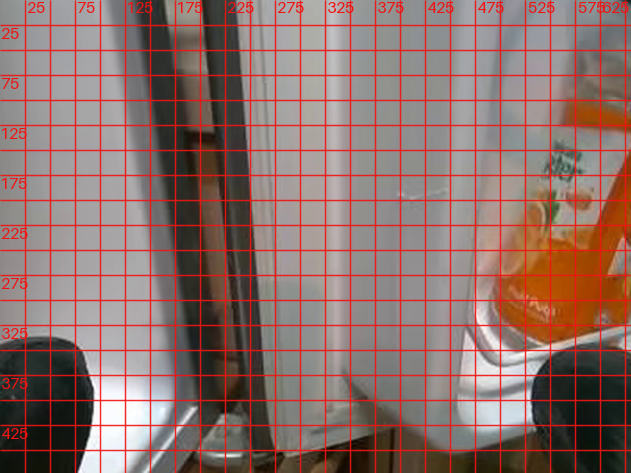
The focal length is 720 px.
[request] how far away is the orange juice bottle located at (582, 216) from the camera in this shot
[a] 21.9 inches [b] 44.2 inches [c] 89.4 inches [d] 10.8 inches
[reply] d
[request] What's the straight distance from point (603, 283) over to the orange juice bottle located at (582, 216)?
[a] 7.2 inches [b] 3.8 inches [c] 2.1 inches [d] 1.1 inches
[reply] d
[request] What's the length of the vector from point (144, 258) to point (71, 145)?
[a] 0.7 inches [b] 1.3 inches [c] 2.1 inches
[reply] c
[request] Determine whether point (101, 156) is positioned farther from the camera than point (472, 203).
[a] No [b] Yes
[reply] b
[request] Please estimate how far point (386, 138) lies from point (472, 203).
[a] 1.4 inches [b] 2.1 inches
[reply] a
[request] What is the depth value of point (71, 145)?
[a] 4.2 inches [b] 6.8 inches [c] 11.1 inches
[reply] c
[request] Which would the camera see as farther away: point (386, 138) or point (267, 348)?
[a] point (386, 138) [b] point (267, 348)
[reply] b
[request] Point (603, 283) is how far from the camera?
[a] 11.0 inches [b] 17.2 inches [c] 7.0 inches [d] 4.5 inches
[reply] a
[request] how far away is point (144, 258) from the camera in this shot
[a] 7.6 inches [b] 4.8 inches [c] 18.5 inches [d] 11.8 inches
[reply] d
